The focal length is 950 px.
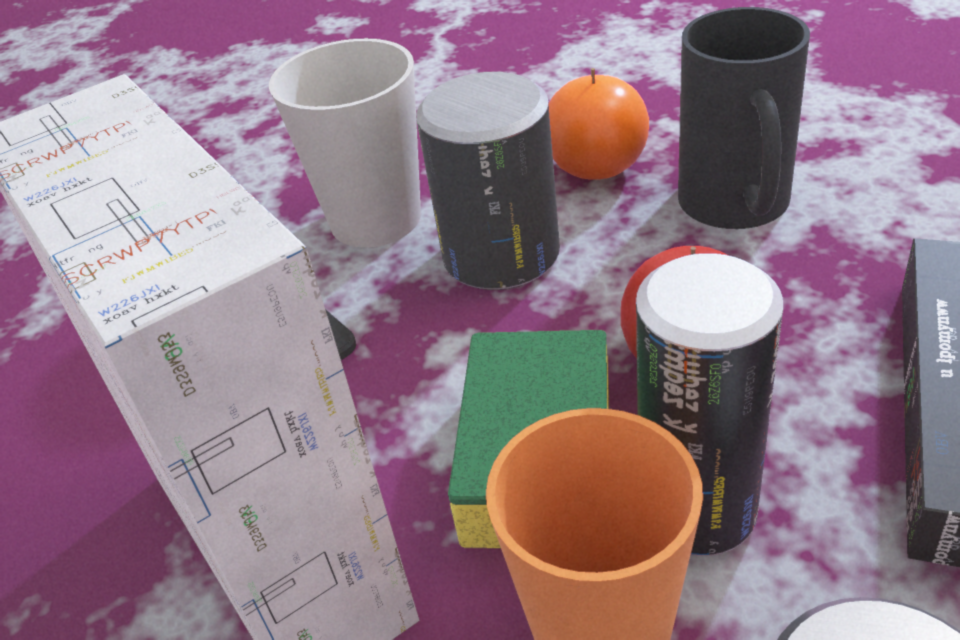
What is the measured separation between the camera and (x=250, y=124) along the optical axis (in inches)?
30.18

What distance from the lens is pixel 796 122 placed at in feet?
1.828

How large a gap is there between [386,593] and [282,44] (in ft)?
2.048

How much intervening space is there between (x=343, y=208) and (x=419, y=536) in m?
0.237

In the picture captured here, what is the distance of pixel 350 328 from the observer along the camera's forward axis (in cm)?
56.4

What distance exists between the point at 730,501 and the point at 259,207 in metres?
0.226

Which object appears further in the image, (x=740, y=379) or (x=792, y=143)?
(x=792, y=143)

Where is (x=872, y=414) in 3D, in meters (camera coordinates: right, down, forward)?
(0.194, 0.047, 0.469)

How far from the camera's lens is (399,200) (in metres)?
0.604

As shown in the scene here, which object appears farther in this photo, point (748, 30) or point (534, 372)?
point (748, 30)

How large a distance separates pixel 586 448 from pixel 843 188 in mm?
344

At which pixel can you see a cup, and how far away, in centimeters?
(355,137), 55.7 centimeters

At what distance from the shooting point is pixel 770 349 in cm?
34.4

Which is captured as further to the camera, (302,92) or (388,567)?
(302,92)

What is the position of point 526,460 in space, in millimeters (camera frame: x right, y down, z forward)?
(17, 52, 349)

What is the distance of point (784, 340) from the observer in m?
0.514

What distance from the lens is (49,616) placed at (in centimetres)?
43.8

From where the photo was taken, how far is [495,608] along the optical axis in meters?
0.414
